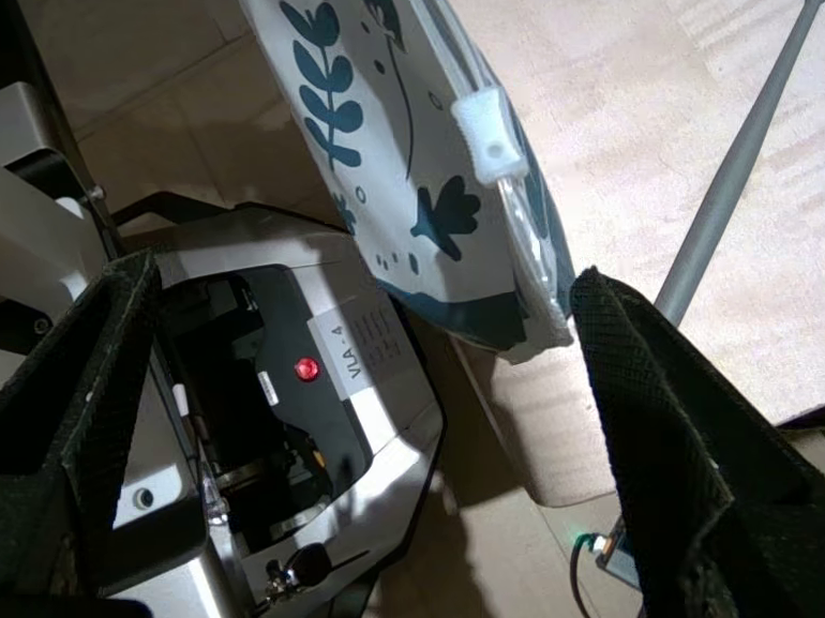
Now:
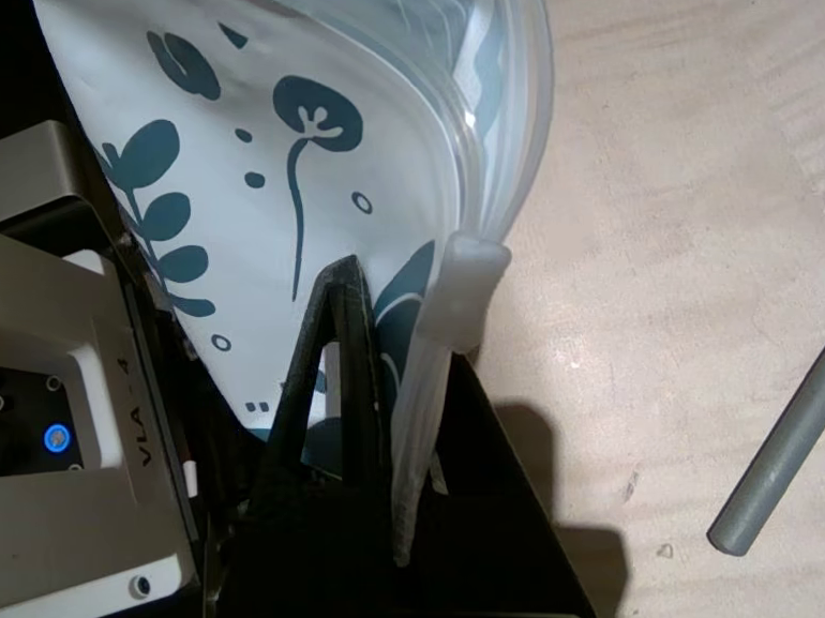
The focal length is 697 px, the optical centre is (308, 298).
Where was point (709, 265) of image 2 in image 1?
[620, 116]
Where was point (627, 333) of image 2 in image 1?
[558, 179]
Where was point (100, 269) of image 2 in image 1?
[80, 214]
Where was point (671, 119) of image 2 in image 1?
[577, 2]
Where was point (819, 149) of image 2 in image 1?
[697, 15]
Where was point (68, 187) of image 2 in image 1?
[41, 142]
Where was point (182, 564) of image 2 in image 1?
[181, 476]
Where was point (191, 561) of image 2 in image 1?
[188, 474]
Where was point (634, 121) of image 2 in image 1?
[547, 7]
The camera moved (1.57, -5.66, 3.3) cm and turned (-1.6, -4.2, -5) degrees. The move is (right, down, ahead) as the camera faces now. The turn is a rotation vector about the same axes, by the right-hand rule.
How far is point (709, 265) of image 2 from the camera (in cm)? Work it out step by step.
Same point in image 1: (620, 116)
Lens distortion: small
With the camera's turn undone = (620, 116) rotated by (1.6, 4.2, 5) degrees = (703, 119)
Parallax in y = 119 − 265 = -146 px
Pixels from centre = 119 − 298 = -179 px
Depth = (focal length × move down − pixels from centre × move ahead) / parallax = (697 × (-5.66) − (-179) × 3.3) / (-146) = (-3945.02 − (-590.7)) / (-146) = -3354.32 / (-146) = 23.0 cm
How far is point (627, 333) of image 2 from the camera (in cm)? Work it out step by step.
Same point in image 1: (558, 179)
Lens distortion: small
With the camera's turn undone = (558, 179) rotated by (1.6, 4.2, 5) degrees = (629, 180)
Parallax in y = 180 − 333 = -153 px
Pixels from centre = 180 − 298 = -118 px
Depth = (focal length × move down − pixels from centre × move ahead) / parallax = (697 × (-5.66) − (-118) × 3.3) / (-153) = (-3945.02 − (-389.4)) / (-153) = -3555.62 / (-153) = 23.2 cm
